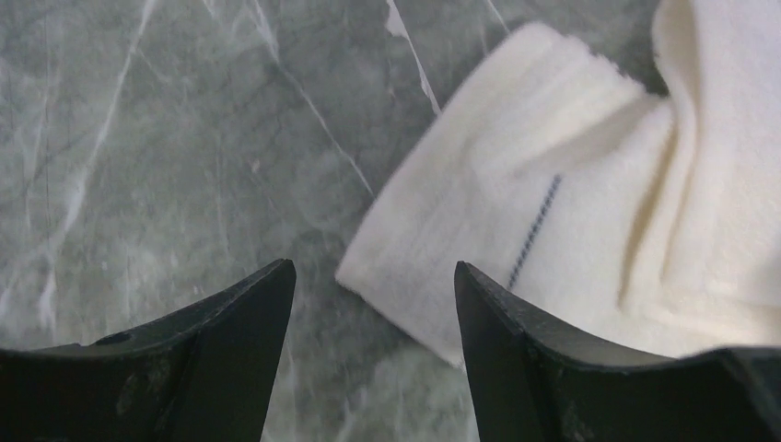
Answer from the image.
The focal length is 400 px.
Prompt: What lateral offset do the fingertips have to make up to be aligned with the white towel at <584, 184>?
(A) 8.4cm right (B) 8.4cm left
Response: (A)

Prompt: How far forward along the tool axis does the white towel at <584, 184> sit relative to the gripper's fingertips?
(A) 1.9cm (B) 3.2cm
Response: (B)

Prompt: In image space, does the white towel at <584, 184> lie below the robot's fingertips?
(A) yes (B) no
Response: (B)

